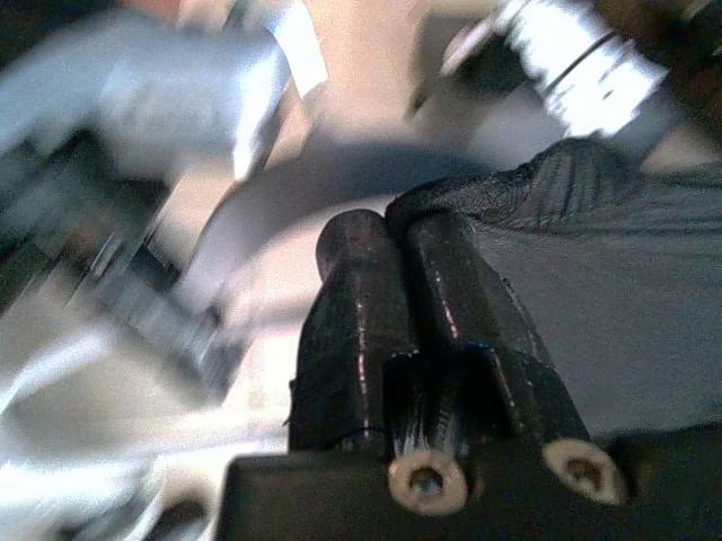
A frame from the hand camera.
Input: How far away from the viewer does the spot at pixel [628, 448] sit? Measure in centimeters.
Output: 6.0 cm
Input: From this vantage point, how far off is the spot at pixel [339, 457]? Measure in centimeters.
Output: 6.2 cm
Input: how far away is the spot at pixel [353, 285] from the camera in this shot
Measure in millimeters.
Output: 67 mm
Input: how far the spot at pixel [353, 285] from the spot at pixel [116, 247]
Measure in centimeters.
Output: 9.7 cm
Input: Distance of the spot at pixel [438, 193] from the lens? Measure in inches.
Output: 3.7 in
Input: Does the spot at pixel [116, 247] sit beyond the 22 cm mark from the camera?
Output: Nope
